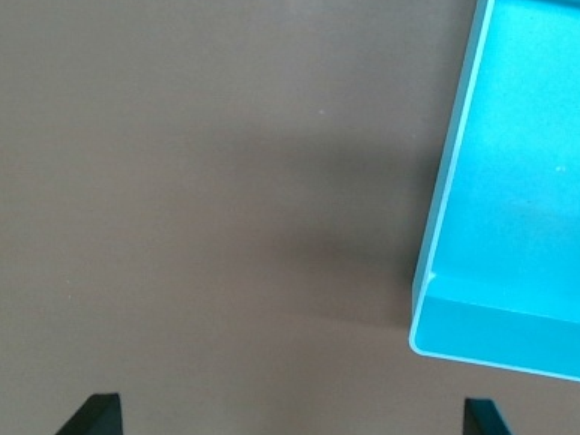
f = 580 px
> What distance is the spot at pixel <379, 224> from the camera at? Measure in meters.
I'd estimate 0.565 meters.
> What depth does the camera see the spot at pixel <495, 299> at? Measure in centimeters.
The spot at pixel <495, 299> sits about 57.3 centimeters away.
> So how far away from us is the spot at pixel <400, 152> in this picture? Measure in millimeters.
Looks like 541 millimeters.
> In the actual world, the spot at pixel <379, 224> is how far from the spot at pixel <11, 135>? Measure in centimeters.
Approximately 37.2 centimeters.
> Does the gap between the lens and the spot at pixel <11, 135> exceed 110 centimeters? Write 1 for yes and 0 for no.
0
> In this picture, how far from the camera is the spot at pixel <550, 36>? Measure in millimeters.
Roughly 490 millimeters from the viewpoint.
